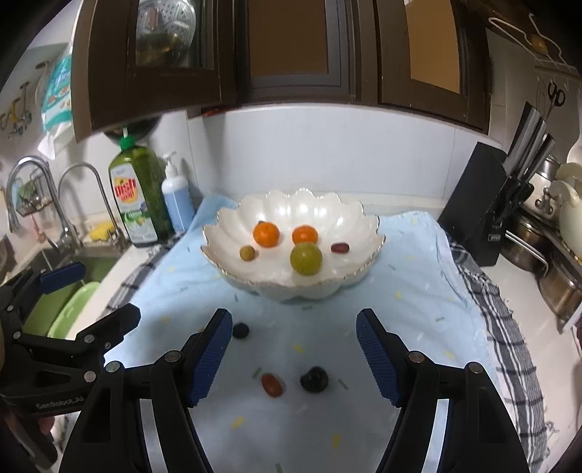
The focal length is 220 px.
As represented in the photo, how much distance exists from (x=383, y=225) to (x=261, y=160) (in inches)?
11.52

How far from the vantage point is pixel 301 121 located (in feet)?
1.279

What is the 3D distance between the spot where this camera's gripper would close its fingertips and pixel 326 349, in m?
0.143

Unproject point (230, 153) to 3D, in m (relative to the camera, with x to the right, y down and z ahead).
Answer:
(-0.134, -0.205, 0.431)

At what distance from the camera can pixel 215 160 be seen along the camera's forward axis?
1.441 feet

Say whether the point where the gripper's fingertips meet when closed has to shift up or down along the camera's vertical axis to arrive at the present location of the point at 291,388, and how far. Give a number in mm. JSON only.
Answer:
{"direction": "down", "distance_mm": 109}

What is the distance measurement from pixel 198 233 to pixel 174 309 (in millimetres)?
211

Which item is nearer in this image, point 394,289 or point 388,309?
point 388,309

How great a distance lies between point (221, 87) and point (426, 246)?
51.0cm

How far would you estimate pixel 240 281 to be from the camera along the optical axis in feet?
0.846

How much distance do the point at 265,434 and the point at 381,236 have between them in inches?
11.61

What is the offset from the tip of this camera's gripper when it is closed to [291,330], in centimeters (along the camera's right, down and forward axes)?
(-0.4, 6.4, 13.9)

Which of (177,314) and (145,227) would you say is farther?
(145,227)

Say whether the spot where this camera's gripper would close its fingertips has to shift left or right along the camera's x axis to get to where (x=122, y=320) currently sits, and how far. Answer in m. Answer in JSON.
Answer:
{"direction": "left", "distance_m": 0.111}

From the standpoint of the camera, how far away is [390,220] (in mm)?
462

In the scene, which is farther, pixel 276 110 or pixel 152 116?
pixel 276 110

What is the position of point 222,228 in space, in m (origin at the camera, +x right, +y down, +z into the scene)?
(-0.128, -0.039, 0.385)

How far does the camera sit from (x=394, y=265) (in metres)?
0.359

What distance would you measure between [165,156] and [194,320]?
1.081ft

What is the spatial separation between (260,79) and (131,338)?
62.1 cm

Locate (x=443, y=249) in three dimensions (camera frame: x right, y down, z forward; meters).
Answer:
(0.297, -0.003, 0.375)

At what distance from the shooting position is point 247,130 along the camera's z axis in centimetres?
40.1

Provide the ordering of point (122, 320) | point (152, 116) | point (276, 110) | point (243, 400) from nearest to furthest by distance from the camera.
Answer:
point (122, 320)
point (243, 400)
point (152, 116)
point (276, 110)

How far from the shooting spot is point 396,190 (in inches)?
18.40

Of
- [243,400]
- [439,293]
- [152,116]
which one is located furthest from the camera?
[439,293]

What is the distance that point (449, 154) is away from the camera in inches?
15.65

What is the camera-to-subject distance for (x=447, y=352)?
21.3 cm
